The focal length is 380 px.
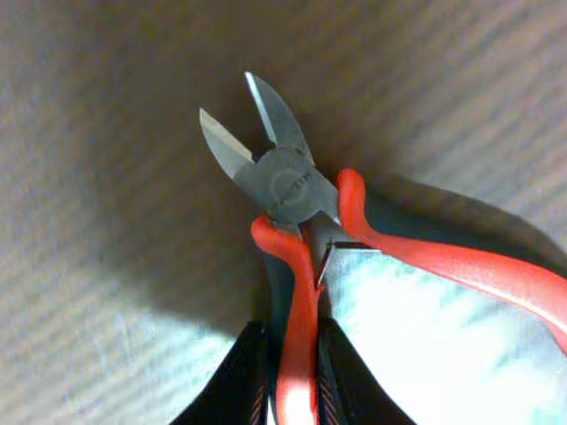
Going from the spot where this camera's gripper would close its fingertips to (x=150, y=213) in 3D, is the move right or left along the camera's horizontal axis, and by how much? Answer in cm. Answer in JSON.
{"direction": "left", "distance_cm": 3.0}

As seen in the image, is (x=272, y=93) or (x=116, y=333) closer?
(x=272, y=93)

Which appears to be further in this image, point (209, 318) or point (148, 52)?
point (209, 318)

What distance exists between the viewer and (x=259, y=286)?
9.2 cm

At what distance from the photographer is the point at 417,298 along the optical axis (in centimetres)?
9.3

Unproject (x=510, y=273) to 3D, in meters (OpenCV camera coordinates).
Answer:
(0.046, 0.012, 0.077)

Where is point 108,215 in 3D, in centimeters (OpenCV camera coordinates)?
(-4.0, 0.1, 8.7)

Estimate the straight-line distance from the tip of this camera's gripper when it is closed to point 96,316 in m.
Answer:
0.05

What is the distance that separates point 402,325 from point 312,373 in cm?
2.6

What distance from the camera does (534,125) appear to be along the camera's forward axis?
7.8cm

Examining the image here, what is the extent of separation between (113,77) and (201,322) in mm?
60

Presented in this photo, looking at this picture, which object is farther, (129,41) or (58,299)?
(58,299)

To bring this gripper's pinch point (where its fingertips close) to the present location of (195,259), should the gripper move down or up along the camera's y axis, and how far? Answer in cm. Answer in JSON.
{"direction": "up", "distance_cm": 2.3}

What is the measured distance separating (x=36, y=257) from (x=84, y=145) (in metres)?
0.03

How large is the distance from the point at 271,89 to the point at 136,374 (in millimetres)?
82

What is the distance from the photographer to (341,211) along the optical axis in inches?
3.11

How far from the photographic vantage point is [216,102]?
78mm

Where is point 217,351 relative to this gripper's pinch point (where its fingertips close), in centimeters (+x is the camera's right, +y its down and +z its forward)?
(-1.7, 0.2, 0.4)

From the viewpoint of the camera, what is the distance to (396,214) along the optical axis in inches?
3.27

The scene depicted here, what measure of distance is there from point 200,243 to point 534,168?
7.5 centimetres

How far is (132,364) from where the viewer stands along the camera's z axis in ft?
0.33

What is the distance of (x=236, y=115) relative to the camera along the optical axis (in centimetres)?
7.9

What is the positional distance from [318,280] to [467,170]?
41 millimetres

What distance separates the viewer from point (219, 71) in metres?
0.08

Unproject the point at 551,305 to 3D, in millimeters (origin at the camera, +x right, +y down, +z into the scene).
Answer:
(55, 19, 79)
